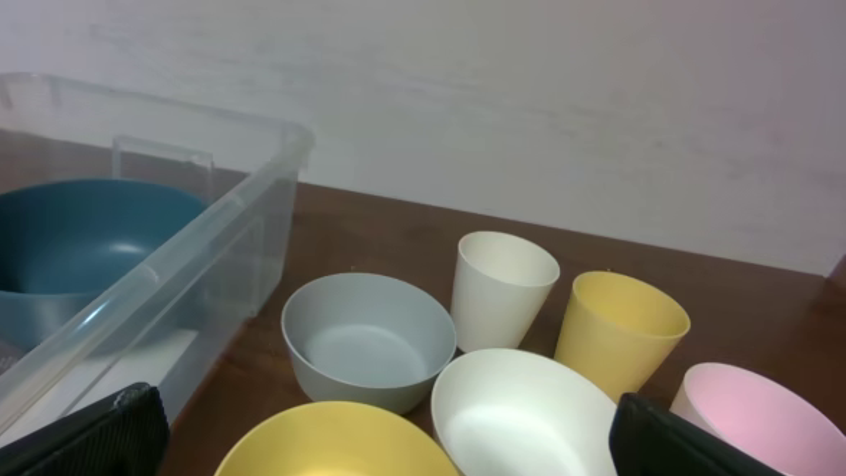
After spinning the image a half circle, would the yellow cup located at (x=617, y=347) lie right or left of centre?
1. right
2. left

2

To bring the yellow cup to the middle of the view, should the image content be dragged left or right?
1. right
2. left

2

